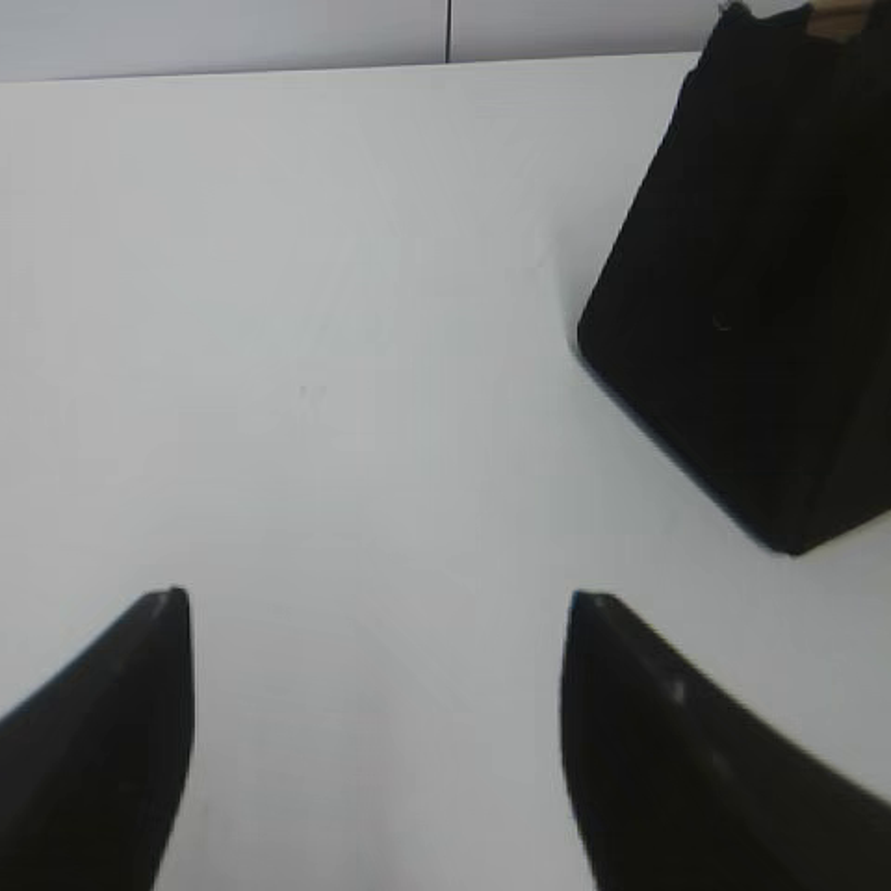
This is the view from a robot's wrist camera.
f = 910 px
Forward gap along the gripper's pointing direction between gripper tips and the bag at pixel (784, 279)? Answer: About 10.7 in.
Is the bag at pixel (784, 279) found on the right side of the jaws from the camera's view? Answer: Yes.
